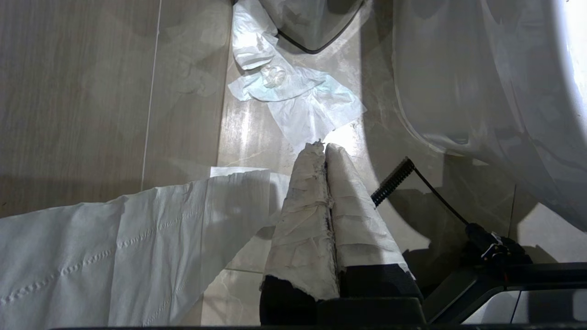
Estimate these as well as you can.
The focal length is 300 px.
Query: For this image, determine the depth of the surface at (124, 16).
Result: Somewhere near 270 mm.
Query: Please tell me the depth of the surface at (81, 209) as seen from the camera.
Result: Roughly 105 mm.
Query: What distance separates the surface at (39, 271) from the camera?
Result: Somewhere near 91 mm.
Query: For the surface at (464, 191) and the surface at (101, 132), whose distance to the camera is larger?
Result: My answer is the surface at (464, 191).
Query: In this image, is the surface at (505, 234) over 310 mm away from the camera? Yes or no?
Result: yes
Query: Based on this photo, what's the distance between the surface at (144, 86) and the surface at (464, 191)?
Result: ~610 mm
